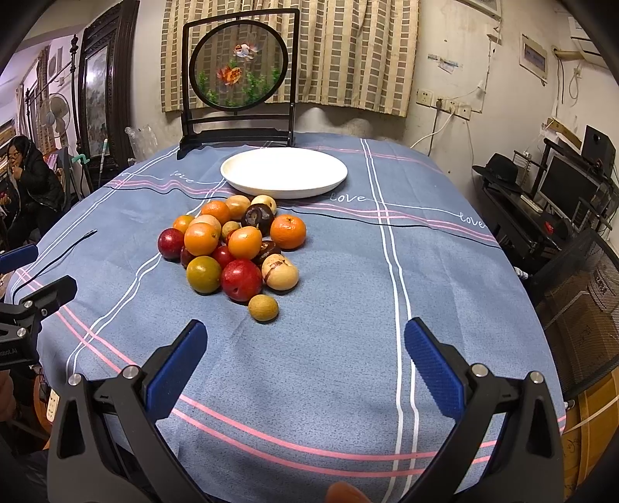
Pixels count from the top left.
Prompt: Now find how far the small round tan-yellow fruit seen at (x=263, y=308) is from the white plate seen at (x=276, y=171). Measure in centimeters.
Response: Best guess: 36.4 cm.

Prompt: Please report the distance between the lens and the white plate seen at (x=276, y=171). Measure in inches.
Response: The camera is 19.5 in from the white plate seen at (x=276, y=171).

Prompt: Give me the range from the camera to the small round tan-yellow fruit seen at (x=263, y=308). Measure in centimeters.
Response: Depth: 21.1 cm.

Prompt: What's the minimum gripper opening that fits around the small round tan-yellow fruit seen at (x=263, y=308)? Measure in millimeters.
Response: Maybe 28 mm.

